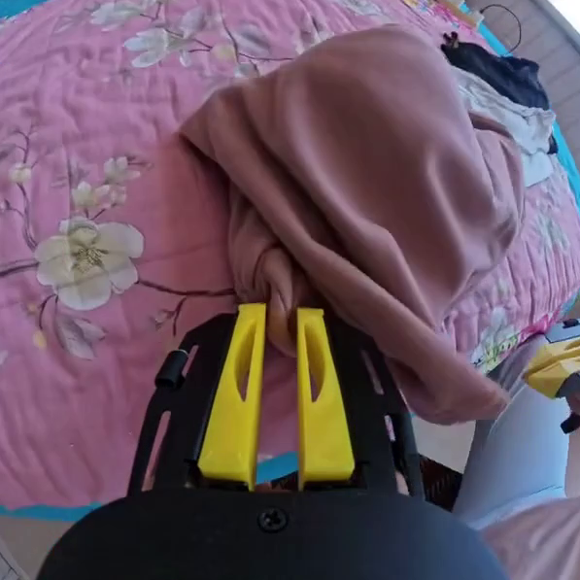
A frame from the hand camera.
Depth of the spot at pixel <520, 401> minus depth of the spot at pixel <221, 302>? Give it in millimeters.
Around 137 mm.
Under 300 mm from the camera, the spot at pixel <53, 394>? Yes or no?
Yes.
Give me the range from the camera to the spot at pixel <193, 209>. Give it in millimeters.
Around 245 mm.
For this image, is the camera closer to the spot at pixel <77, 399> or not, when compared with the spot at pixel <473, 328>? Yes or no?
Yes.
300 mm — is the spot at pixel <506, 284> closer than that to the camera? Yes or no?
No.
